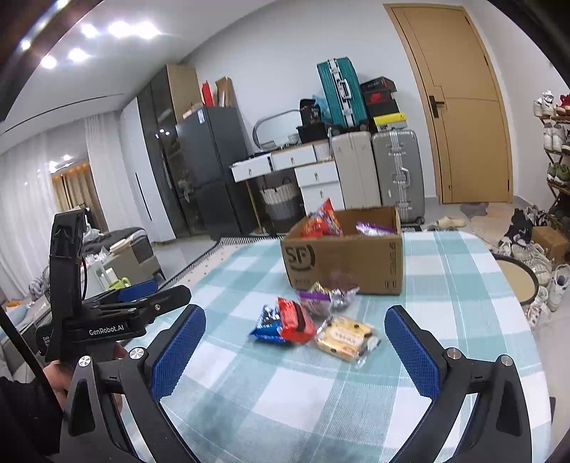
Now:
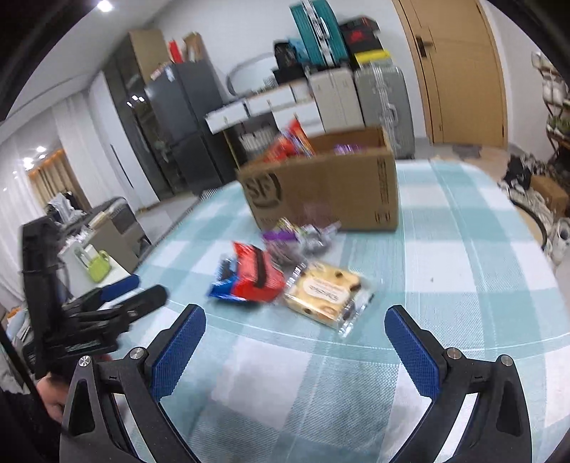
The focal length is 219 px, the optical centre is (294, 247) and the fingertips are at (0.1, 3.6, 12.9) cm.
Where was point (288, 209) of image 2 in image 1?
[319, 274]
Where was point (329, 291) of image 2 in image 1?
[349, 336]
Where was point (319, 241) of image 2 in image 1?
[342, 301]
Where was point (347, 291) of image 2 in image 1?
[362, 337]
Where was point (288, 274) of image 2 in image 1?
[318, 324]
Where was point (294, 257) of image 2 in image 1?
[324, 312]
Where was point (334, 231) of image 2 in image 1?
[353, 294]
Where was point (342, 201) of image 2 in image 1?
[361, 271]
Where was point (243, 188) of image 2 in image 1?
[283, 253]
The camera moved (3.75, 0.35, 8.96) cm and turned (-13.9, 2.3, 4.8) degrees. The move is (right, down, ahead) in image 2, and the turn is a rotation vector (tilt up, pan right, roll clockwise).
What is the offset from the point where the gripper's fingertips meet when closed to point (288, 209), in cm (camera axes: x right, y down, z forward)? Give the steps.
In image 1: (319, 274)
Lens distortion: small
Without the rotation = (319, 274) rotated by (13.9, -2.3, -4.8) degrees = (310, 219)
Shift in x = 310 - 288 = 22 px
Pixels from centre = 310 - 294 = 16 px
Depth = (focal length * move right - pixels from centre * move ahead) / shift = (219 * 3.75 - 16 * 8.96) / 22 = (821.25 - 143.36) / 22 = 677.89 / 22 = 30.8 cm
Right of the camera ~ -1.0 cm
Down from the camera ~ -5.4 cm
From the fingertips = (right, down, depth) - fingertips = (-1.0, -5.4, 30.8) - (0.1, 3.6, 12.9) = (-1.1, -9.0, 17.9) cm
Between the fingers? no
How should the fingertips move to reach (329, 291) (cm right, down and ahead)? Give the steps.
In image 1: (349, 336)
Lens distortion: too large to triangulate
Estimated depth ~ 22.4 cm
Right of the camera = (x - centre x) * depth / focal length = (329 - 294) * 22.4 / 219 = 3.6 cm
Down from the camera = (y - centre y) * depth / focal length = (291 - 247) * 22.4 / 219 = 4.5 cm
From the fingertips = (right, down, depth) - fingertips = (3.6, 4.5, 22.4) - (0.1, 3.6, 12.9) = (3.5, 0.9, 9.5) cm
Between the fingers? no
